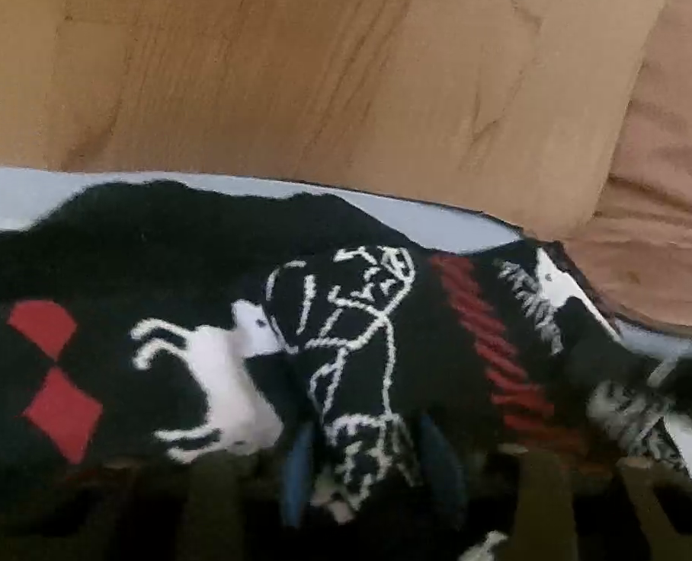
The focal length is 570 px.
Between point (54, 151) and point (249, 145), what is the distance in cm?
10.9

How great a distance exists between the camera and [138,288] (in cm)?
18.3

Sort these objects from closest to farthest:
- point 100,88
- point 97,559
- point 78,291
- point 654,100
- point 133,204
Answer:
point 97,559 → point 78,291 → point 133,204 → point 100,88 → point 654,100

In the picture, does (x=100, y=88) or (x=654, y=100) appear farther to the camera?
(x=654, y=100)

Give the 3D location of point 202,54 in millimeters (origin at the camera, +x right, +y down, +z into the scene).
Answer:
(-73, -115, 269)

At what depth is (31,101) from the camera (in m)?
0.251

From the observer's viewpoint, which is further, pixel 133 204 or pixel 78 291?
pixel 133 204

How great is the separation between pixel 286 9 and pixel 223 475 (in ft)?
0.811

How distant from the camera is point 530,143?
0.362 metres

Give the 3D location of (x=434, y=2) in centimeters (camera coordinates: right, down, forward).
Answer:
(4.7, -15.4, 28.9)

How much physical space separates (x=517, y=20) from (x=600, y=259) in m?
0.183

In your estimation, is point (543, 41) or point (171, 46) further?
point (543, 41)

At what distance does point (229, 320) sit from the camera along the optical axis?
18.5 cm

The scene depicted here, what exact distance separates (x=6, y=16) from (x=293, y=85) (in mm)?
157

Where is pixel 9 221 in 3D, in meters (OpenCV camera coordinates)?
(-0.148, -0.027, 0.221)

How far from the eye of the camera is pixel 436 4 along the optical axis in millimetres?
289

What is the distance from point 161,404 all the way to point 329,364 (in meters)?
0.050

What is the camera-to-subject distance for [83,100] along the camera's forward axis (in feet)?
0.859

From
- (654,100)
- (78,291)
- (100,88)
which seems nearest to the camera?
(78,291)

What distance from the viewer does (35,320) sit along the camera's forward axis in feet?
0.510

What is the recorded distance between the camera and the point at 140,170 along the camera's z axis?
296mm

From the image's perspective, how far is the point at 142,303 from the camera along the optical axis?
17.7 centimetres

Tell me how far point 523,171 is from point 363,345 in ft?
0.827
